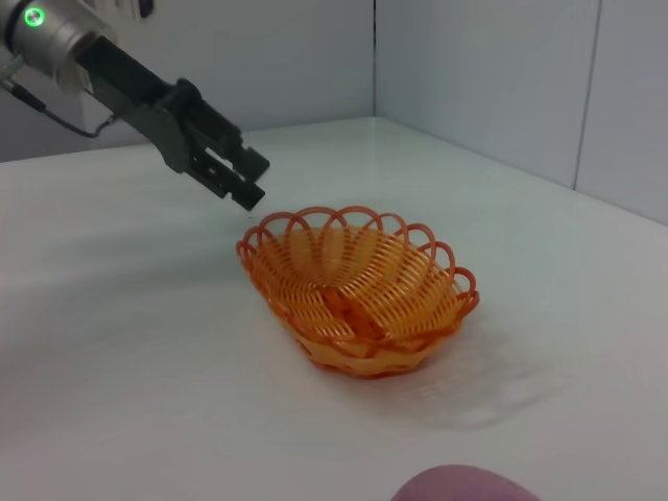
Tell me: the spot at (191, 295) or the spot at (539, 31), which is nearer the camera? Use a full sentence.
Between the spot at (191, 295) and the spot at (539, 31), the one closer to the camera is the spot at (191, 295).

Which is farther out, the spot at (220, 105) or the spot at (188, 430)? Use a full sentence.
In terms of distance to the camera, between the spot at (220, 105) and the spot at (188, 430) the larger belongs to the spot at (220, 105).

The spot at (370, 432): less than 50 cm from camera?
Yes.

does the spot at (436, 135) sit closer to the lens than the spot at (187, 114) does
No.

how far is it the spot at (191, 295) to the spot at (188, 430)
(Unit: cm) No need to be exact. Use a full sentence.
Going straight from the spot at (191, 295) to the spot at (188, 430) covers 14 cm.

